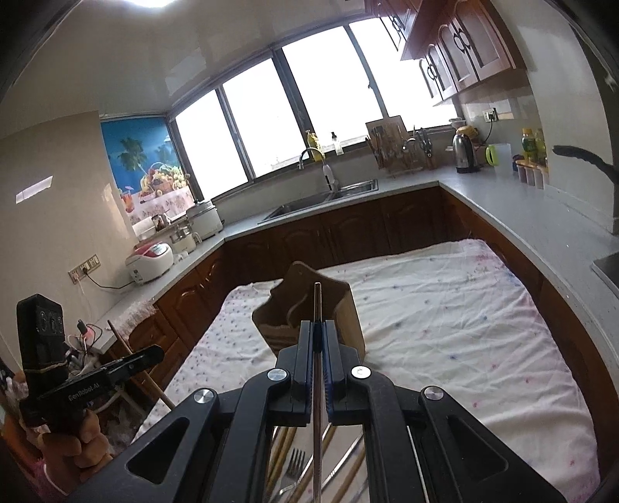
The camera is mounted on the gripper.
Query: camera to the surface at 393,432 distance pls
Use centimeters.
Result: 4.9 centimeters.
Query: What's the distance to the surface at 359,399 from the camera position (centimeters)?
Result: 6.9 centimeters.
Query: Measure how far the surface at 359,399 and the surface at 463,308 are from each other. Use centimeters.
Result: 41.1 centimeters.
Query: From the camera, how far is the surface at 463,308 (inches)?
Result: 15.0 inches.
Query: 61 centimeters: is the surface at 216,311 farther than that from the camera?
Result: Yes.
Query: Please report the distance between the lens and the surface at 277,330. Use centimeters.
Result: 35.3 centimeters.
